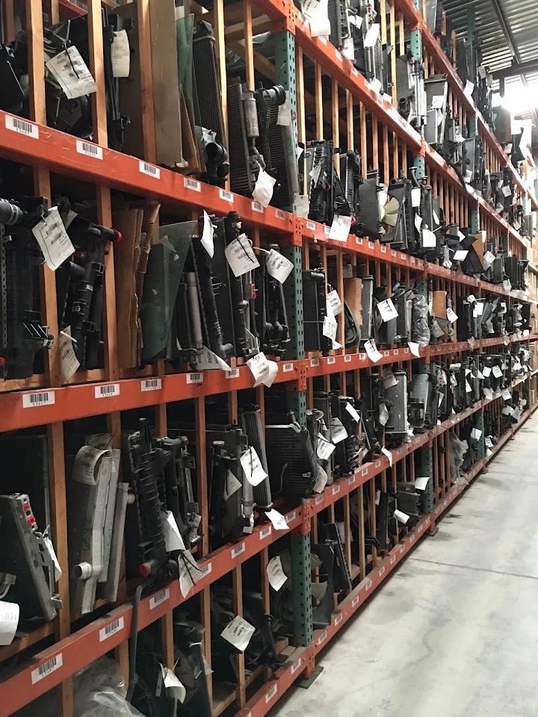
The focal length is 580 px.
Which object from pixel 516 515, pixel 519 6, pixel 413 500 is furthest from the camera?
pixel 519 6

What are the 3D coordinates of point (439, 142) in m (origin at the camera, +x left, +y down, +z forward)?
(-1.29, -1.64, 4.39)

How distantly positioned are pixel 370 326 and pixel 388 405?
596mm

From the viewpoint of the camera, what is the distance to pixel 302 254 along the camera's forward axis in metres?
2.64

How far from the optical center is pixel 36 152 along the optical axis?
4.32 ft

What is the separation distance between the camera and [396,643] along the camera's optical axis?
2783 millimetres

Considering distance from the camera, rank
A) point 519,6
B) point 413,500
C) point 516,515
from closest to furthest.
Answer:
point 413,500 → point 516,515 → point 519,6

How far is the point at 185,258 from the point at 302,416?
3.56 ft

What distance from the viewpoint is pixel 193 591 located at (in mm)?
1820

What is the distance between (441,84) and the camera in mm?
4383

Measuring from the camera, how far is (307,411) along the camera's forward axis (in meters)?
2.65

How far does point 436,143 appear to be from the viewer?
4.35m

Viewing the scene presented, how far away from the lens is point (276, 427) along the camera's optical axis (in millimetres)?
2406

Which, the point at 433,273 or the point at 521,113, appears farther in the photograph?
the point at 521,113

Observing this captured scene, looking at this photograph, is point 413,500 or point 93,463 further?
point 413,500

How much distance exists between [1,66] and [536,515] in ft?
15.8

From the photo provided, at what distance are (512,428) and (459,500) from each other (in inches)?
124

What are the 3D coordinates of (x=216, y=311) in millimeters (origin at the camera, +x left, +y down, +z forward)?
(168, -152, 1853)

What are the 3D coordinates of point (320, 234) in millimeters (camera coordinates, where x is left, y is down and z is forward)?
(-238, -571, 2660)

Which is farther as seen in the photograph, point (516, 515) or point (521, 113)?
point (521, 113)

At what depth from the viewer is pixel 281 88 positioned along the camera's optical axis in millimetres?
2273

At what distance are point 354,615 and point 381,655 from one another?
40cm

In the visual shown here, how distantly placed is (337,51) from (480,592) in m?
3.04
